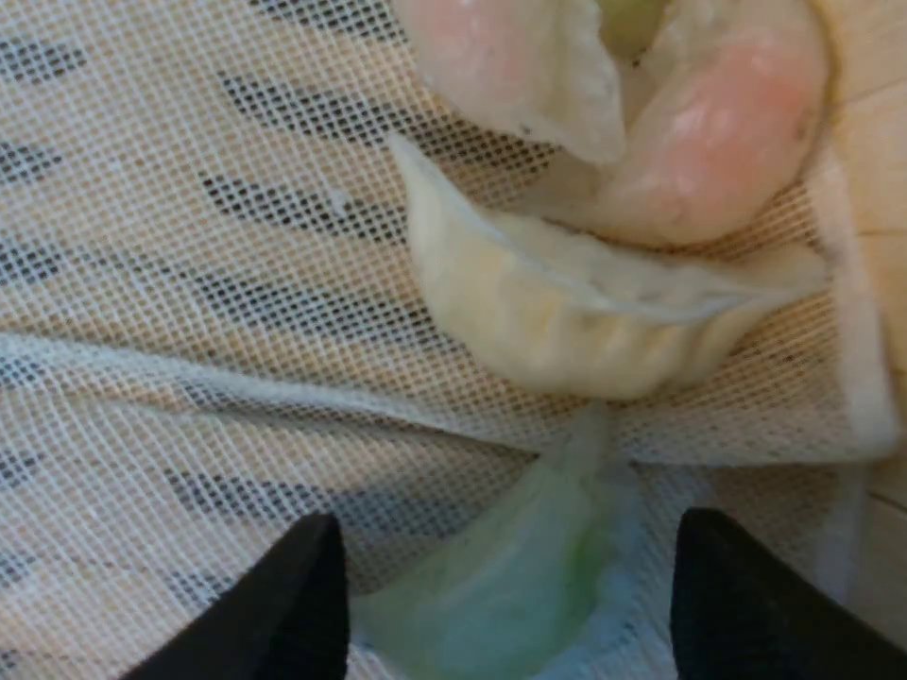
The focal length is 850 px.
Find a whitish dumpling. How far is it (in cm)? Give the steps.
Position in the image: (517, 64)
Endpoints: (424, 81), (618, 81)
Size in the image = 618 - 424 = 194 px
True size ≈ 2.5 cm
Distance = focal length * true size / size in the image = 850 * 2.5 / 194 = 11.0 cm
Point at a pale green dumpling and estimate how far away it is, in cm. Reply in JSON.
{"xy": [508, 605], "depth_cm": 11.4}
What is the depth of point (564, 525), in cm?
11.6
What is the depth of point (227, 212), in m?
0.117
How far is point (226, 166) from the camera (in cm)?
11.6
